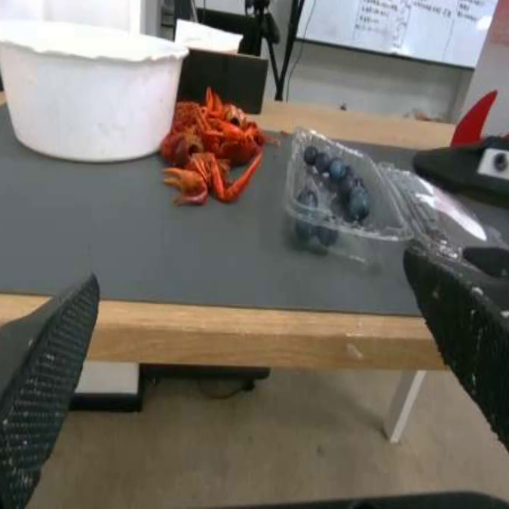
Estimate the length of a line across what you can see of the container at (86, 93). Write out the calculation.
Actual size ≈ 18.7 cm
Opposite edges: (3, 81), (174, 106)
Size in pixels = √((174 − 3)² + (106 − 81)²) = 173 px
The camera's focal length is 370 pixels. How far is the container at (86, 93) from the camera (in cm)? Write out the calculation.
Distance from the camera = focal length × actual size ÷ size in pixels = 370 × 18.7 ÷ 173 = 40.0 cm
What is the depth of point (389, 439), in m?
1.20
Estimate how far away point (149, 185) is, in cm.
38.4
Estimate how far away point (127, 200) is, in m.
0.35
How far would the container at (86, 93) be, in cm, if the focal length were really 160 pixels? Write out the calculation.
Distance from the camera = focal length × actual size ÷ size in pixels = 160 × 18.7 ÷ 173 = 17.3 cm
